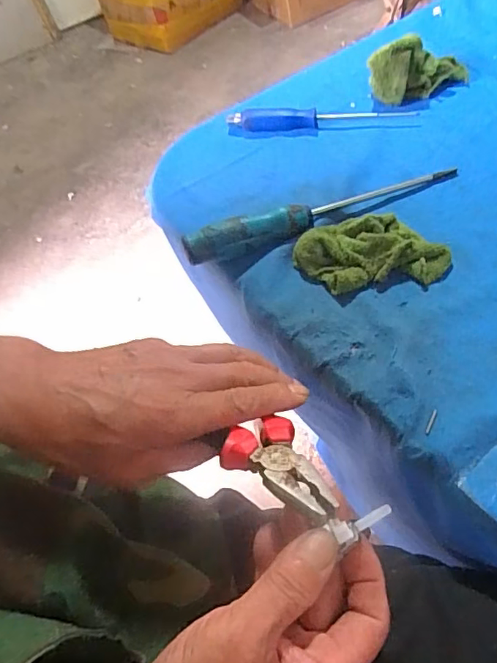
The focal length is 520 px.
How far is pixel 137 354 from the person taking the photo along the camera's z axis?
1.069 feet

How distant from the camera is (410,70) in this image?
1.670 ft

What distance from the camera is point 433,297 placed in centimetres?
38.2

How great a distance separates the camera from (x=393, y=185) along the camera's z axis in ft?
1.480

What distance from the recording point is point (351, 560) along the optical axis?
0.877 ft

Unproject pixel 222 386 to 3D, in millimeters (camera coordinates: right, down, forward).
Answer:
(-11, 33, 316)

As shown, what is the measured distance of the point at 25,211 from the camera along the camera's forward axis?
1.609 m

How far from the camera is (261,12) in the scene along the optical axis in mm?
2216

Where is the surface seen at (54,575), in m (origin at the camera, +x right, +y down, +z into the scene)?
(-0.102, 0.136, 0.315)

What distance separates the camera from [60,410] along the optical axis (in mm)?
304

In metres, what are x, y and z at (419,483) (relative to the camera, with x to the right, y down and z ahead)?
(0.116, 0.102, 0.327)

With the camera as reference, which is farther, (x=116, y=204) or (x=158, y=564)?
(x=116, y=204)

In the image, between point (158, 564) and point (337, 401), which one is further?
point (337, 401)

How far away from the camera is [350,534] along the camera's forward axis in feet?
0.853

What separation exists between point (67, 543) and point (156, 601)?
62 millimetres

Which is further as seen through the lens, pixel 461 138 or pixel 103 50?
pixel 103 50

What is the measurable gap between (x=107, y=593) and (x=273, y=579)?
118mm

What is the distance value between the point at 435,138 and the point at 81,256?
3.760 feet

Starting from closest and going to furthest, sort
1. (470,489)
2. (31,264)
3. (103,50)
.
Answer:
1. (470,489)
2. (31,264)
3. (103,50)

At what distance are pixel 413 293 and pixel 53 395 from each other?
0.828 ft

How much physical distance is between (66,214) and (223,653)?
1486 millimetres

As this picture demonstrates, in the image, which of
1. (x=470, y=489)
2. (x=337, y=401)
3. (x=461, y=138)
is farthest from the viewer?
(x=461, y=138)

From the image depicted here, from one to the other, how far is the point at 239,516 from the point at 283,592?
0.146 meters
